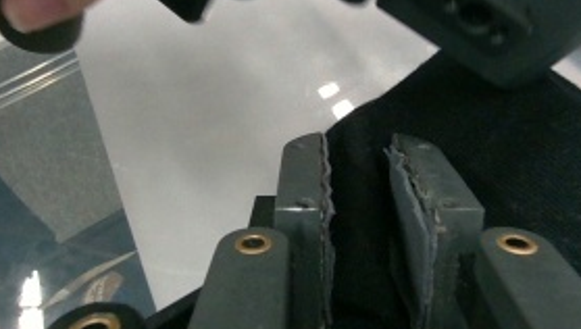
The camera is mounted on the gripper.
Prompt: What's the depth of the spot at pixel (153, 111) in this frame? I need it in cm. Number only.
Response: 17.7

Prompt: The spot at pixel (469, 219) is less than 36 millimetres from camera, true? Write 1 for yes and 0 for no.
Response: 0

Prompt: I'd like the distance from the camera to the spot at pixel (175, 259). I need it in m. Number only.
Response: 0.144

